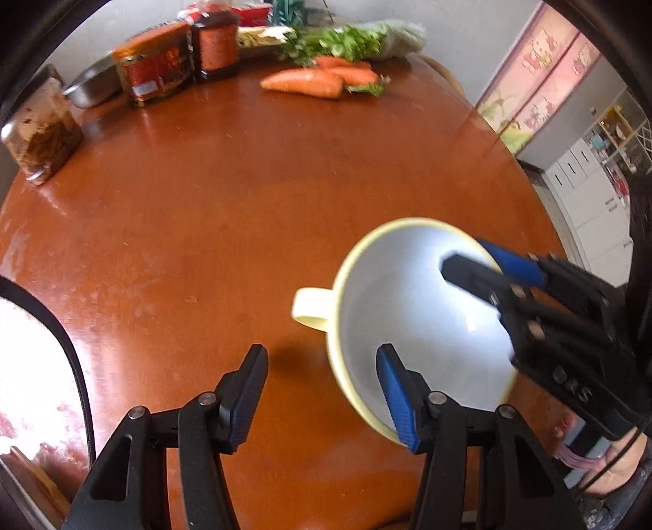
Locate a white bowl with one point. (412, 326)
